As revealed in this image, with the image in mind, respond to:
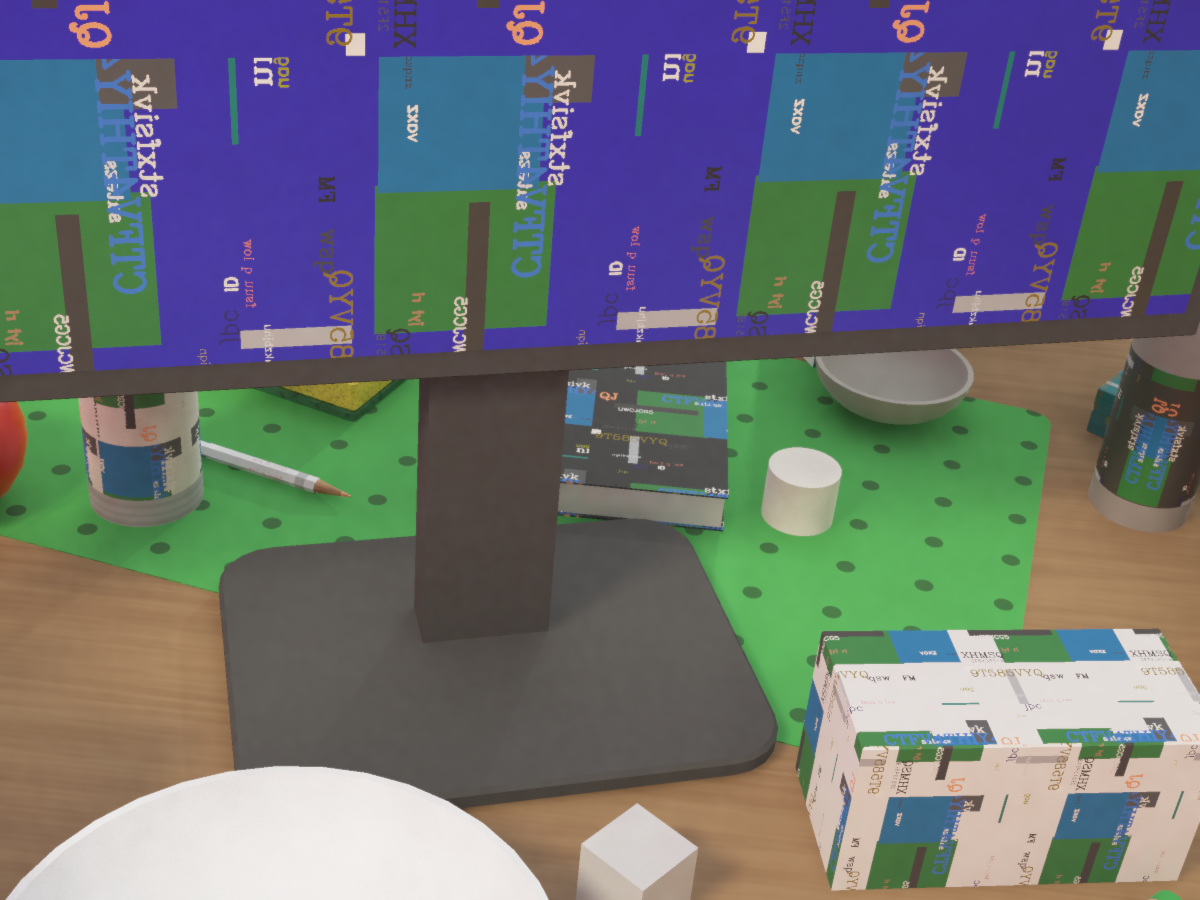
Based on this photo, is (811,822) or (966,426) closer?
(811,822)

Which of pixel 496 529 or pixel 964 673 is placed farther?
pixel 496 529

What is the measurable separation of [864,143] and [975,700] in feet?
0.69

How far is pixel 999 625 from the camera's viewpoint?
2.492 feet

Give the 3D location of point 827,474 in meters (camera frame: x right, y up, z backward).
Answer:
(0.111, -0.012, -0.803)

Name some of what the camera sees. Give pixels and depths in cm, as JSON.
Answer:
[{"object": "cylinder", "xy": [801, 491], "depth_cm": 79.3}, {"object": "monitor", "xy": [543, 258], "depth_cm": 60.2}]

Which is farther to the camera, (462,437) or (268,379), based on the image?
(462,437)

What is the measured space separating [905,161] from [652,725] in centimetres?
24.5

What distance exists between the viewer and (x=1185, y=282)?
2.237ft

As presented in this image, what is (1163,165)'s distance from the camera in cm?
64.7

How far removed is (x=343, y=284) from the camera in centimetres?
58.8

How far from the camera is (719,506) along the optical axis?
0.80 m

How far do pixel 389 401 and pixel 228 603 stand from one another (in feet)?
0.65

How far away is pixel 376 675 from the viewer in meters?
0.68

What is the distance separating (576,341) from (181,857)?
0.768 feet

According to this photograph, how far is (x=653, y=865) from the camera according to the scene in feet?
1.90

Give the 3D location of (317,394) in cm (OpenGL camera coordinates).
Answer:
(-14.9, 2.9, -86.3)

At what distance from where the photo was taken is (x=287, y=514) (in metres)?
0.79
